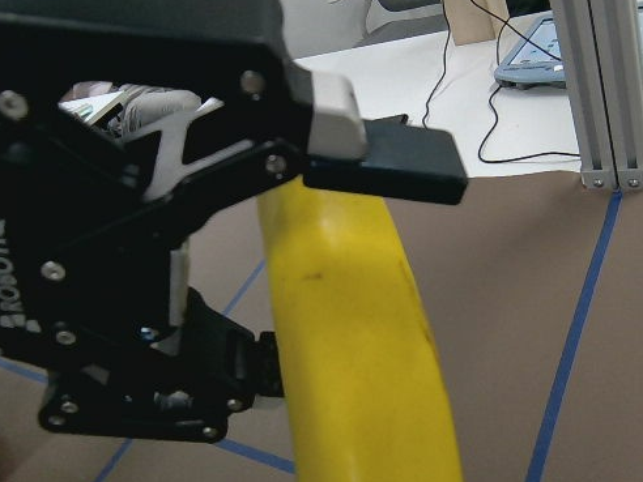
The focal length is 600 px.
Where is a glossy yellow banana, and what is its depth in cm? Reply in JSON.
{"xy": [378, 465], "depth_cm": 13.0}
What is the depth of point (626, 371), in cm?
46.2
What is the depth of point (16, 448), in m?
0.69
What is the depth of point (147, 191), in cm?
16.9
